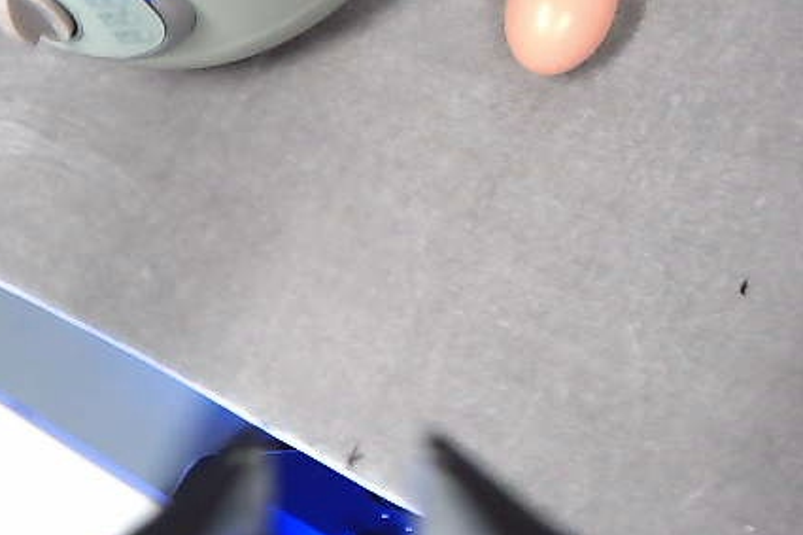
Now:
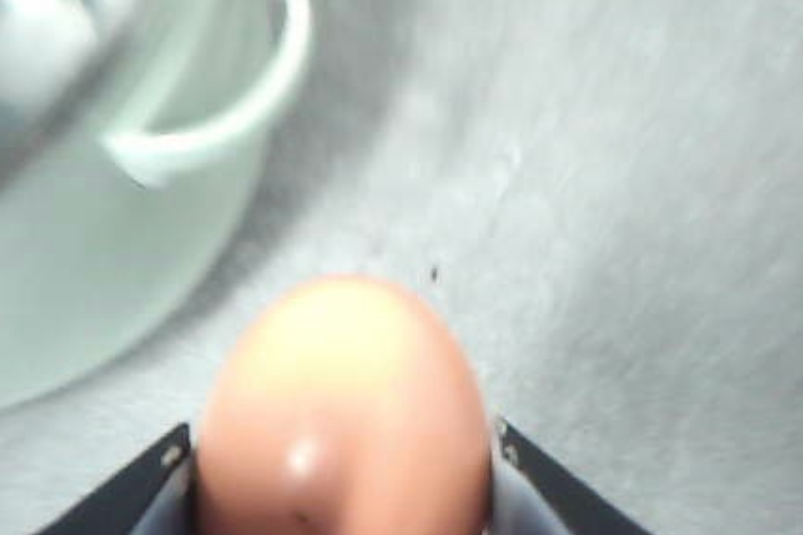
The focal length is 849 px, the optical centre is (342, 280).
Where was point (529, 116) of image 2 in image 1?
out of view
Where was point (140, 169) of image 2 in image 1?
out of view
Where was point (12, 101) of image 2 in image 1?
out of view
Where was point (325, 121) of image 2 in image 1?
out of view
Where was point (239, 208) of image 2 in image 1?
out of view
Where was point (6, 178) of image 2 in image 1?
out of view
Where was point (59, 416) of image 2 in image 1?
[292, 75]
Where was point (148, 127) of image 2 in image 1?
out of view
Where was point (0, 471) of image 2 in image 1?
[250, 117]
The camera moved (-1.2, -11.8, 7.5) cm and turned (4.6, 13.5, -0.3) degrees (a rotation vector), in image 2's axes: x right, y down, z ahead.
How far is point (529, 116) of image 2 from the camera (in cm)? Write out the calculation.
In image 1: out of view, so can't triangulate
Depth ≈ 34.3 cm
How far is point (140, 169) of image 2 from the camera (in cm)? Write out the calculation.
In image 1: out of view, so can't triangulate
Depth ≈ 22.4 cm
